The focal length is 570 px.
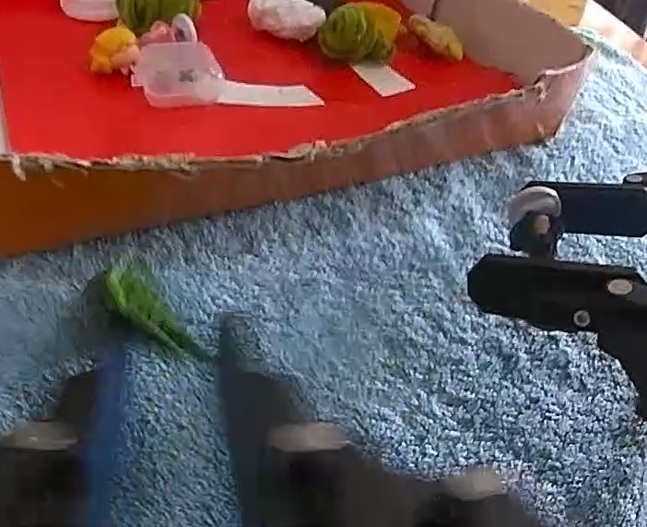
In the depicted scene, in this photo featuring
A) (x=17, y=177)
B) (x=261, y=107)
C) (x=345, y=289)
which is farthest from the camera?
(x=261, y=107)

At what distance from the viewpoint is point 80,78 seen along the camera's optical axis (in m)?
0.222

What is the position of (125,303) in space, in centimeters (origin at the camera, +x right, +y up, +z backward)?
(-5.8, -1.3, -16.1)

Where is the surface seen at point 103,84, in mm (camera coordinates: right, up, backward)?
(-93, 77, -222)

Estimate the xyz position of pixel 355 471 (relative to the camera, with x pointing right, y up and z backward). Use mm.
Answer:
(6, -31, -81)

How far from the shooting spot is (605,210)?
0.623 ft

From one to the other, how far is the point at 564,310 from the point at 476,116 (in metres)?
0.087

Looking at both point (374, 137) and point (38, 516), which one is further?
point (374, 137)

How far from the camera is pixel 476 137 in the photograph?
0.238 m

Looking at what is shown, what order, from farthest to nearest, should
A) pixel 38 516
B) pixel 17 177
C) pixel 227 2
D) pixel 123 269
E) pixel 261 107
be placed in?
pixel 227 2 → pixel 261 107 → pixel 123 269 → pixel 17 177 → pixel 38 516

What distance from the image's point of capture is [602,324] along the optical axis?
0.138m

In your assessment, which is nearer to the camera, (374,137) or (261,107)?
(374,137)

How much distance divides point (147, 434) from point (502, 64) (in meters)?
0.268

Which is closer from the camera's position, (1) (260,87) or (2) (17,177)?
(2) (17,177)

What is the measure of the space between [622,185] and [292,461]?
162mm

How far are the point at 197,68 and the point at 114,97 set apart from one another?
0.124 feet

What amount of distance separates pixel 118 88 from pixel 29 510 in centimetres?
19.7

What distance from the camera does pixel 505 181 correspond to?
25.3 cm

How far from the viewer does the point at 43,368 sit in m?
0.144

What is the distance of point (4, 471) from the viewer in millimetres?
71

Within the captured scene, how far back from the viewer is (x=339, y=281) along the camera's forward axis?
0.195 m

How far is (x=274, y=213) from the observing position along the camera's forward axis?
20.6 centimetres

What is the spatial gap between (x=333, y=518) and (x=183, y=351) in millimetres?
101
